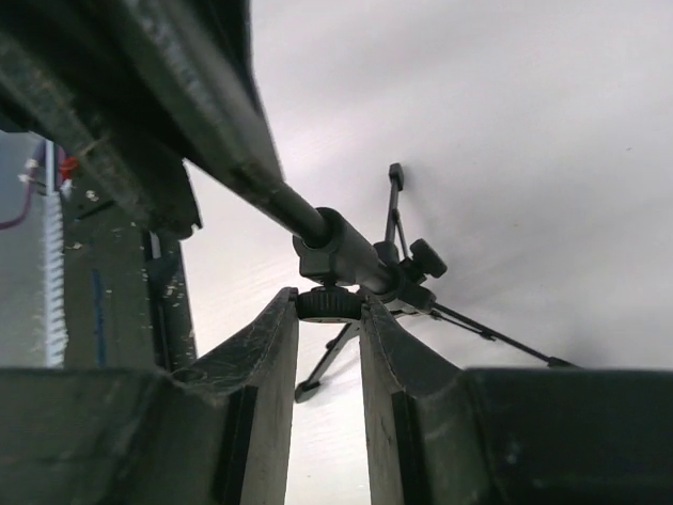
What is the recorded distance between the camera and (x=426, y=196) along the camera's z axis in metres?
0.29

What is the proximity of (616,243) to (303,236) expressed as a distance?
20.9cm

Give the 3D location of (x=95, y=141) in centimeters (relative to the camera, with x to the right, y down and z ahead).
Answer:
(-3.8, -1.8, 6.6)

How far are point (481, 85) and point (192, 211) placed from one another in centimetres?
27.9

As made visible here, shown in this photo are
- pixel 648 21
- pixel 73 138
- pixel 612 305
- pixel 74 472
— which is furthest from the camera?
pixel 648 21

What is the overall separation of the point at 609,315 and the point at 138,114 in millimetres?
255

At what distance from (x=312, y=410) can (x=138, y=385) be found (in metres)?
0.27

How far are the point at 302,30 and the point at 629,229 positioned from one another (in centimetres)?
31.3

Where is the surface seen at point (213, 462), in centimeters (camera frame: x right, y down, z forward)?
(-1.7, 2.9, 5.7)

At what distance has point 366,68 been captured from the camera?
1.130 ft

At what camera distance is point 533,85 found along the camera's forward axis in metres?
0.29

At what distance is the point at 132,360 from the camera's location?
1.163 ft

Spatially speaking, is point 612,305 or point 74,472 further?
point 612,305

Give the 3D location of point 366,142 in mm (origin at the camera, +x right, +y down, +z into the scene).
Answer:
(24, -86, 325)

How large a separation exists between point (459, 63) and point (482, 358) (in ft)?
0.71

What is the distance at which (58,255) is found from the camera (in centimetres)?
42.6

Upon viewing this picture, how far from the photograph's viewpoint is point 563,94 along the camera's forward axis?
277 millimetres

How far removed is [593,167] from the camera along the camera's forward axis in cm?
25.8

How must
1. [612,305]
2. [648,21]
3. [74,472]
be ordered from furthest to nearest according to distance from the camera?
[648,21], [612,305], [74,472]

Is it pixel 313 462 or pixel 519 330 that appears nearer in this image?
pixel 519 330

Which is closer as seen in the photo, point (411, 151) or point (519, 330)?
point (519, 330)

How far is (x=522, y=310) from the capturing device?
252mm

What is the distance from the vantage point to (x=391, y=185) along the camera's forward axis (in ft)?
1.00
